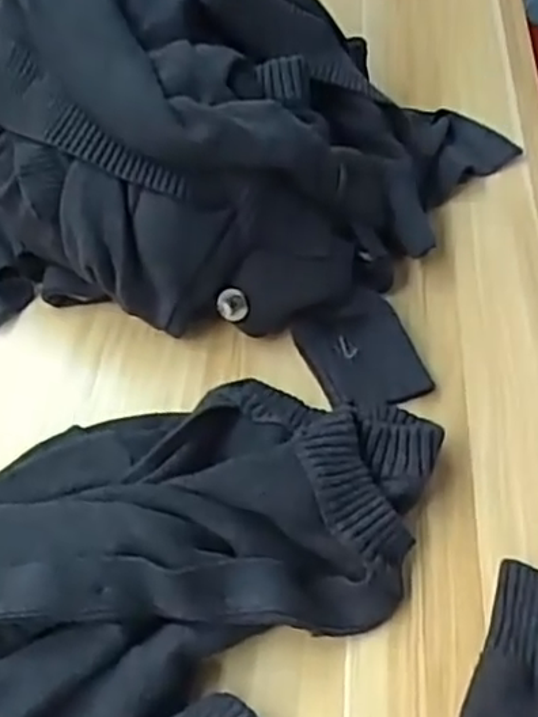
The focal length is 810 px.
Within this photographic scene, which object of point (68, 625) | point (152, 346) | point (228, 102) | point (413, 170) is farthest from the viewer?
point (413, 170)

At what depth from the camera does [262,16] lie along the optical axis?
73.0 centimetres

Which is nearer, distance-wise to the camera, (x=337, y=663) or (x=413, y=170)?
(x=337, y=663)

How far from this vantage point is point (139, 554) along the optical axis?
1.646 feet

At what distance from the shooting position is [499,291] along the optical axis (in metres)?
0.77

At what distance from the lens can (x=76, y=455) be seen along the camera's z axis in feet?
1.87

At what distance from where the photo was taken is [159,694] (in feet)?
1.55

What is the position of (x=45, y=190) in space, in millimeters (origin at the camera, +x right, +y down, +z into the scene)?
(-183, -137, 652)

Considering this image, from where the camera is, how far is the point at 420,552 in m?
0.57

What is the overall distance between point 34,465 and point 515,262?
494mm

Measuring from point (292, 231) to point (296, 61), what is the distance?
0.16m

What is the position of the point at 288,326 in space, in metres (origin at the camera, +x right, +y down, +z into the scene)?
(0.016, -0.026, 0.675)

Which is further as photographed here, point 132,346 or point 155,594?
point 132,346

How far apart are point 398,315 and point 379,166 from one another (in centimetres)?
13.9

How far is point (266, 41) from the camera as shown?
0.73 m

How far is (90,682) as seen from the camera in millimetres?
471

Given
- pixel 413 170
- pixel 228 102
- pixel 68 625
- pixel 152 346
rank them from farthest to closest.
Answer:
pixel 413 170
pixel 152 346
pixel 228 102
pixel 68 625

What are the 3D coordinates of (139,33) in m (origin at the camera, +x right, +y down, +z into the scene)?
(-0.109, -0.271, 0.671)

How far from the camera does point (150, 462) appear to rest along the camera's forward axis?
0.56m

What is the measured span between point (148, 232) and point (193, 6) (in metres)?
0.21

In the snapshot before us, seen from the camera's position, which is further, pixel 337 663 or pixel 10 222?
pixel 10 222

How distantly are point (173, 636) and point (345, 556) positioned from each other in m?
0.12

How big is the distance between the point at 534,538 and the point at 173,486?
288 mm
